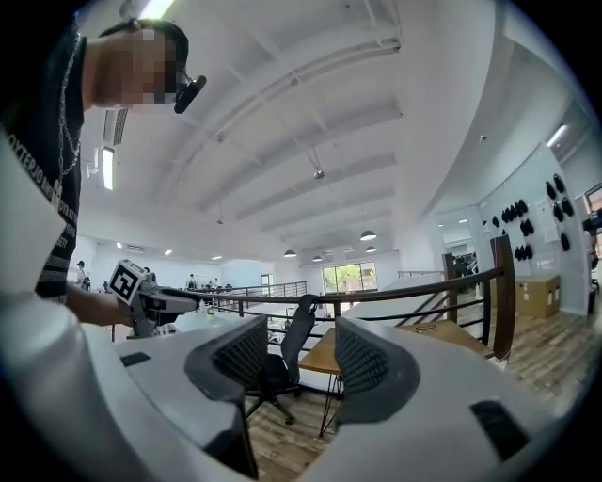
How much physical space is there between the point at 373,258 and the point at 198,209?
23.553 ft

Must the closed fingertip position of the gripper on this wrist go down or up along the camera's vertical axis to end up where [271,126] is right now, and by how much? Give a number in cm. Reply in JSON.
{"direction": "up", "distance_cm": 203.3}

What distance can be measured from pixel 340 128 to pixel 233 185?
2.713 m

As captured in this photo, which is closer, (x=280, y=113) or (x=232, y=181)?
(x=280, y=113)

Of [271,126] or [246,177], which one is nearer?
[271,126]

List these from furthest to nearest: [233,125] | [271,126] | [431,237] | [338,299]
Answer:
[431,237]
[271,126]
[233,125]
[338,299]

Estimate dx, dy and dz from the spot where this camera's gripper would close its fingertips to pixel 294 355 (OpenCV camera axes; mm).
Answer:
(-39, 807, 845)

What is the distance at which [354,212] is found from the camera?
5.133 meters

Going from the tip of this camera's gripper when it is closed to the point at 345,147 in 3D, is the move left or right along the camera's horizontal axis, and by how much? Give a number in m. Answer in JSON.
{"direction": "right", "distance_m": 0.940}

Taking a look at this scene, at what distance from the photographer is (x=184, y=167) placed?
2.073 metres

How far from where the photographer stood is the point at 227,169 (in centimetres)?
275.8

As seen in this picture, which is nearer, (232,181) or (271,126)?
(271,126)

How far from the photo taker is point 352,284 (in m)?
6.264

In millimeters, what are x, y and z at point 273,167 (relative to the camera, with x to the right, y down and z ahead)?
(-572, -1625, 2707)

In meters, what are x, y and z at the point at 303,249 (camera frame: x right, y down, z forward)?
(0.117, 0.172, 6.622)

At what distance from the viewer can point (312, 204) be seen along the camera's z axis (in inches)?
187.50

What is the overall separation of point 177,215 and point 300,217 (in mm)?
4244

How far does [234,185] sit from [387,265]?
21.798 feet

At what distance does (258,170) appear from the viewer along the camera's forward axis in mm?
2858

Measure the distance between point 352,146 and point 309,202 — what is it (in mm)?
2316

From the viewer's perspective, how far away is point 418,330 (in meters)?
0.719

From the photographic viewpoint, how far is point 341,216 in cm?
532.5

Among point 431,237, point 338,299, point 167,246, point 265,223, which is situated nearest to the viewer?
point 338,299

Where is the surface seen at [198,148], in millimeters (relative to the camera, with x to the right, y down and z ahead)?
(-1733, -1639, 1813)

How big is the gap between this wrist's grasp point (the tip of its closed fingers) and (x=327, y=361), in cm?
78.8

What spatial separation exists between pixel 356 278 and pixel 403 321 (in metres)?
4.426

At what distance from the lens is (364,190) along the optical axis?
409.4 cm
